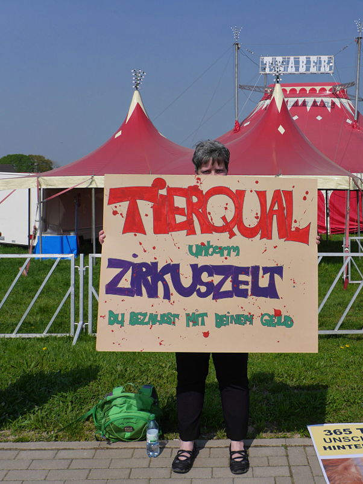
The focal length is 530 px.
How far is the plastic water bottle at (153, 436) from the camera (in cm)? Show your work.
Endpoints: (152, 414), (153, 457)
Real size: about 26.6 cm
Size in pixels = sqrt((153 - 152)^2 + (457 - 414)^2) = 43 px
Depth = focal length * real size / size in pixels = 530 * 26.6 / 43 = 327.9 cm
